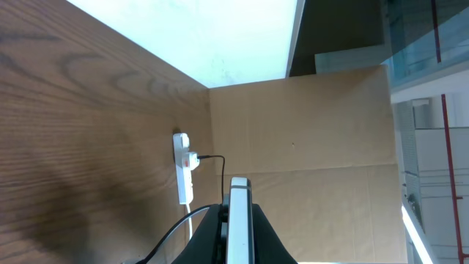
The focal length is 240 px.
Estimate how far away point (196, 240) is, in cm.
6.5
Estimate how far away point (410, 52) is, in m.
2.839
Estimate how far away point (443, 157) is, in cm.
263.2
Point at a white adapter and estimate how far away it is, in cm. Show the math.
Position in the image: (186, 160)
Edge pixels: (184, 133), (191, 201)
Apparent size = √((191 - 184)² + (201 - 133)²) = 68 px
Actual size ≈ 20.6 cm
Depth = focal length × actual size / apparent size = 240 × 20.6 / 68 = 72.7 cm
